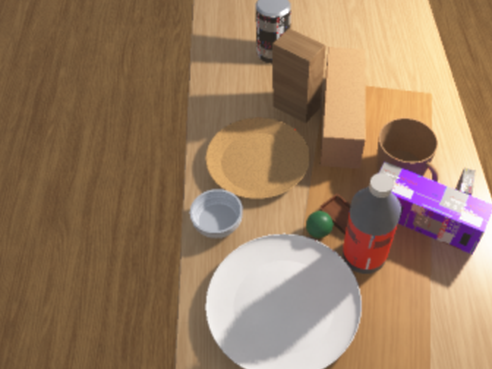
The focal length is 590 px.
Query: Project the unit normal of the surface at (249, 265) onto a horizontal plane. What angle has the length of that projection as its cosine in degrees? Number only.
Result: 80
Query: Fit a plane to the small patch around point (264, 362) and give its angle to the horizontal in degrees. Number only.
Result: 15
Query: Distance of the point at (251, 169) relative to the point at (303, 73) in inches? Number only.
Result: 7.3
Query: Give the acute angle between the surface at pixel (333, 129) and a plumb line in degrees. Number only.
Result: 89
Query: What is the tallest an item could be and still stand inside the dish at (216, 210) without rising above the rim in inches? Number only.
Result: 1.1
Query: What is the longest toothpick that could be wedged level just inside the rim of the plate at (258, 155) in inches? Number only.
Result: 6.9
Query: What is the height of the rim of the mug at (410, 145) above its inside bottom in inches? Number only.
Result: 2.9
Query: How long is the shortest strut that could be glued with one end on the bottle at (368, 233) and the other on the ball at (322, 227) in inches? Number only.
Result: 1.0
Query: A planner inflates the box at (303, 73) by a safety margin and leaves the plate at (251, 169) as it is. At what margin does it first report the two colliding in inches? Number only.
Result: 1.3
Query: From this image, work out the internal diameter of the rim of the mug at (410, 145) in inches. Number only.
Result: 3.6
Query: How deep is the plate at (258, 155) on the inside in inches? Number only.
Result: 0.6
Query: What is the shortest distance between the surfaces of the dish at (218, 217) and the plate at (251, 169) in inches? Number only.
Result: 0.3
